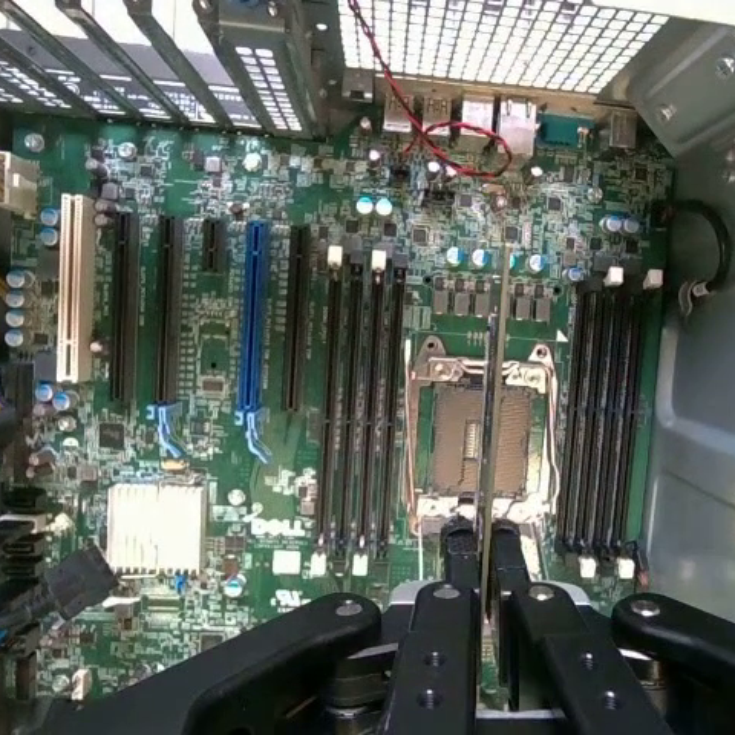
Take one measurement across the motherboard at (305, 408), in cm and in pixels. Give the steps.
Physical span ≈ 30.3 cm
Edges: (34, 408), (649, 409)
Span in the image = √((649 − 34)² + (409 − 408)²) = 615 px
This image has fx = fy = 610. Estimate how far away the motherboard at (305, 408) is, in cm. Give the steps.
Depth = focal length × physical span / span in the image = 610 × 30.3 / 615 = 30.1 cm
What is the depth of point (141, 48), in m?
0.205
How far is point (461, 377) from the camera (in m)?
0.304
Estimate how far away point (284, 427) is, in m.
0.301
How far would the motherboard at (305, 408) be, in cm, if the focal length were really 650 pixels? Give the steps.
Depth = focal length × physical span / span in the image = 650 × 30.3 / 615 = 32.0 cm
